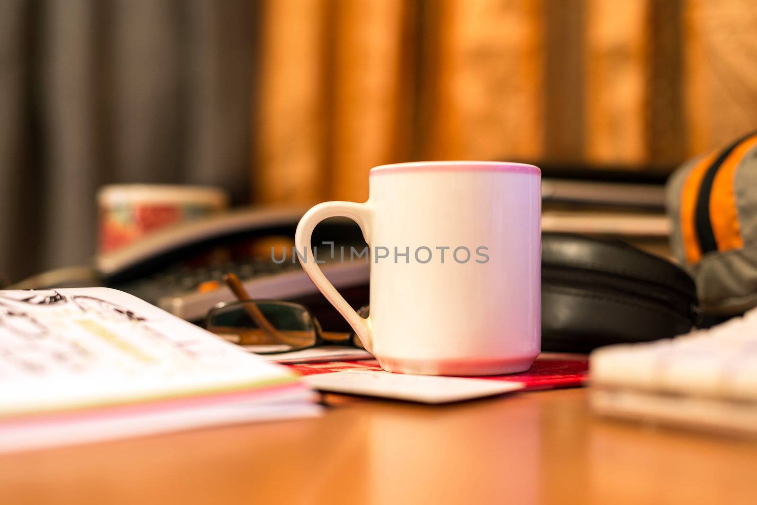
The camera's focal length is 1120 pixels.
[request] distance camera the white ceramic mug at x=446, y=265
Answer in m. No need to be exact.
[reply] About 0.50 m from the camera.
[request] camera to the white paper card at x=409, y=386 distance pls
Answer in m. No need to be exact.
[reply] Roughly 0.47 m.
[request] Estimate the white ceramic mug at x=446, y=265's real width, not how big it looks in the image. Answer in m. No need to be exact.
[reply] Approximately 0.10 m.
